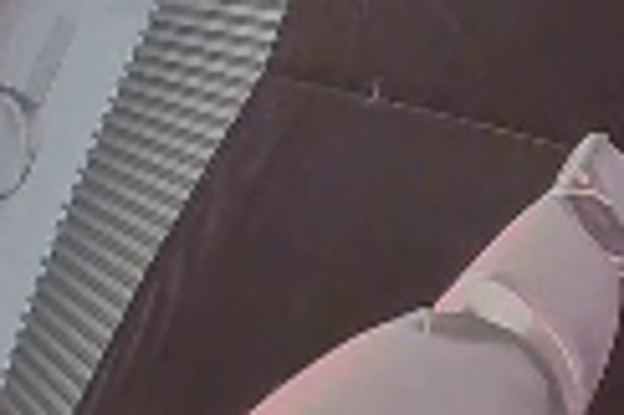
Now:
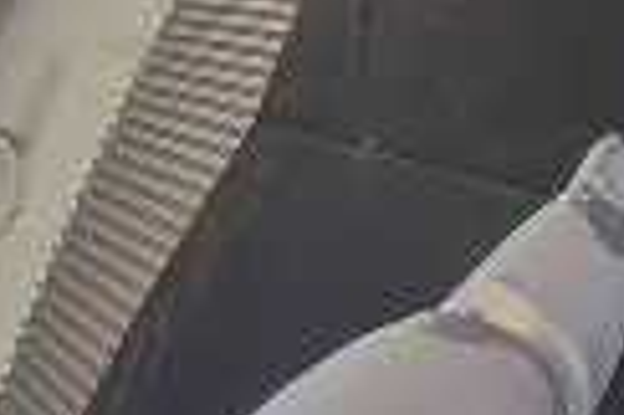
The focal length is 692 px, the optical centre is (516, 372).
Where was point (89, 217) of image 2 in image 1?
[99, 173]
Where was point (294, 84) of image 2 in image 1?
[301, 35]
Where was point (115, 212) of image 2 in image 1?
[124, 166]
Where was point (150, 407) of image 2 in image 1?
[165, 356]
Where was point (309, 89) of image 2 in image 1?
[317, 39]
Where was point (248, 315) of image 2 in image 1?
[260, 262]
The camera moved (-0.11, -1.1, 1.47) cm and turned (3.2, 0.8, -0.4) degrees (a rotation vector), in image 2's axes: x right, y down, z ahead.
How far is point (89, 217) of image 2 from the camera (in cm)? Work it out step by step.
Same point in image 1: (99, 173)
Lens distortion: too large to triangulate
Estimated depth ≈ 133.7 cm
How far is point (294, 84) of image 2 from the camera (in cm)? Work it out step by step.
Same point in image 1: (301, 35)
Lens distortion: too large to triangulate
Estimated depth ≈ 110.5 cm
